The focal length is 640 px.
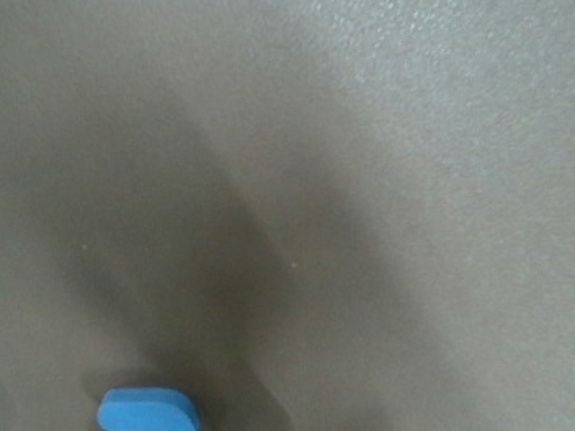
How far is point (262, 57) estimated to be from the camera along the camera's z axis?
136 mm

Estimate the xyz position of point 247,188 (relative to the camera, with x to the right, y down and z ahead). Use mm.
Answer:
(-9, -6, 142)

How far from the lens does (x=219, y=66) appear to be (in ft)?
0.446

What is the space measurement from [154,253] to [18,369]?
0.155 feet

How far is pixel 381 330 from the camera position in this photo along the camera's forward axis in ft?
0.494

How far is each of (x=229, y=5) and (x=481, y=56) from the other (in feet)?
0.173

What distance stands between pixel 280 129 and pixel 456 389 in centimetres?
7.5

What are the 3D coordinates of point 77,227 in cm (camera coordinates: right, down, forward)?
(-4.9, 0.3, 14.2)

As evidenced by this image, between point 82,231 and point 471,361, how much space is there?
9.6cm

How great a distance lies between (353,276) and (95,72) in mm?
73

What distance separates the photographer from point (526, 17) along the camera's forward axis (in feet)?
0.449

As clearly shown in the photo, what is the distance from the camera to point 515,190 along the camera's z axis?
0.145 m

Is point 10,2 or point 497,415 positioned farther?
point 497,415

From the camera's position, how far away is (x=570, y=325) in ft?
0.499

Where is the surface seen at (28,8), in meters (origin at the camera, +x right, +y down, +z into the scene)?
(-0.055, -0.044, 0.131)

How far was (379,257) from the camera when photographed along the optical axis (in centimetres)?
14.7

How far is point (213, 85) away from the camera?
13.7 cm

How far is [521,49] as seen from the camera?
13.8 cm

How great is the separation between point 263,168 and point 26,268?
0.061 m

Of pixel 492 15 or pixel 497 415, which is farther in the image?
pixel 497 415
